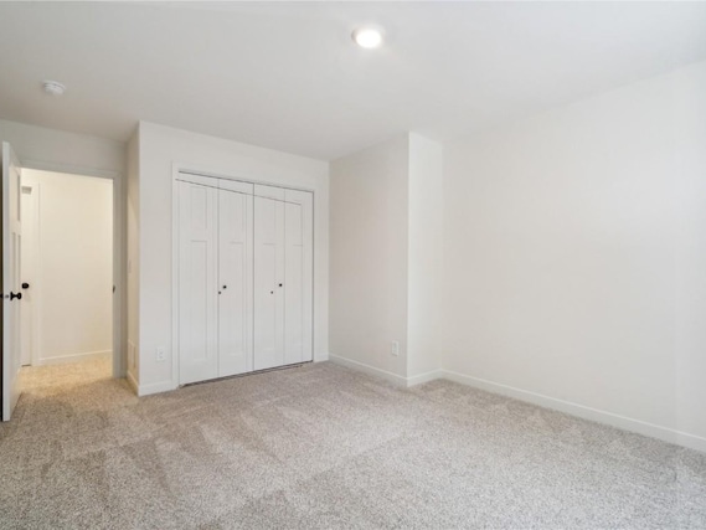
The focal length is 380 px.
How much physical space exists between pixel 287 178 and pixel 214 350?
1.92 metres

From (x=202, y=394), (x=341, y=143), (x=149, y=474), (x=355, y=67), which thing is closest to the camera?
(x=149, y=474)

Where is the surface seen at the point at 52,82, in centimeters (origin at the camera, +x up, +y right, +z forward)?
(119, -197, 241)

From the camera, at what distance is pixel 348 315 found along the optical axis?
4094mm

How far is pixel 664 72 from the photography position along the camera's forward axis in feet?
7.86

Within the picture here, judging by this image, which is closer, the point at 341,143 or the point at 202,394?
the point at 202,394

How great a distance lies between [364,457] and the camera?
2.13 m

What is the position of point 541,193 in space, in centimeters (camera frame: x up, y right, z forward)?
(56, 147, 298)

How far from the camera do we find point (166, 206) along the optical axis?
10.7ft

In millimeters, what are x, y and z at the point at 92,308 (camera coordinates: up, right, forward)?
(-512, -3073, 4351)

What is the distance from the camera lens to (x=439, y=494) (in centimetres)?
179

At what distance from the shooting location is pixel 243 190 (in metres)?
3.75

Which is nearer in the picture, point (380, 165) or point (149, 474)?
point (149, 474)

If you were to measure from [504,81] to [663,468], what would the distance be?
242cm

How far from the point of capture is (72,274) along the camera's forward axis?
422 centimetres

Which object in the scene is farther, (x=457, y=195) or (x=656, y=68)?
(x=457, y=195)

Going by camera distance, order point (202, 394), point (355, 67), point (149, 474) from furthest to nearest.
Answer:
point (202, 394) → point (355, 67) → point (149, 474)

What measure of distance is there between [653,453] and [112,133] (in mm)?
4666

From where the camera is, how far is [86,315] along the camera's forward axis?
170 inches

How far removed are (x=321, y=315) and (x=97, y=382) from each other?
226 centimetres

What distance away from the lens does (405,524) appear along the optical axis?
5.19ft

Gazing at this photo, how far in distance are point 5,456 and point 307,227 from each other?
9.85ft

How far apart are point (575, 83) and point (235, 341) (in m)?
3.49
